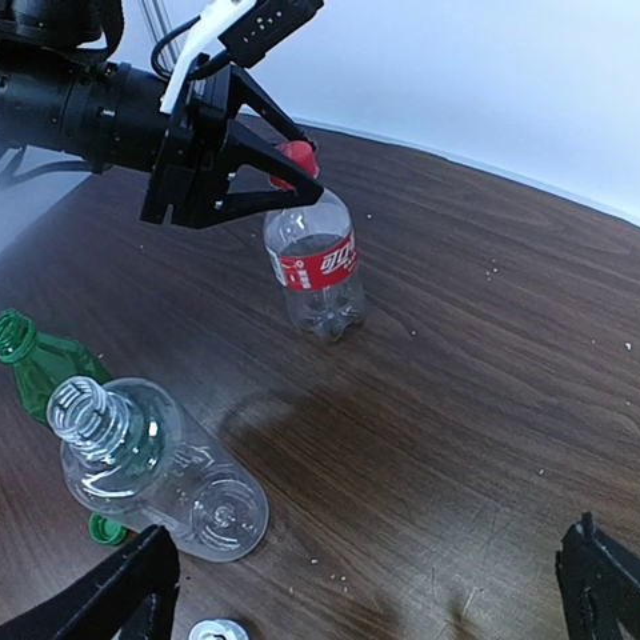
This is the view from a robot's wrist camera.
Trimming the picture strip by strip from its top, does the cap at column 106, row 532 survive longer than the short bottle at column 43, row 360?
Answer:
yes
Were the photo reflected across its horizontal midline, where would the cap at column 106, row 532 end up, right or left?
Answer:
left
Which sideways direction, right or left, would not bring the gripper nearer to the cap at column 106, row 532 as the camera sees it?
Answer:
right
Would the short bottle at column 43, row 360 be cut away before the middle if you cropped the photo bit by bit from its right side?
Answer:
no
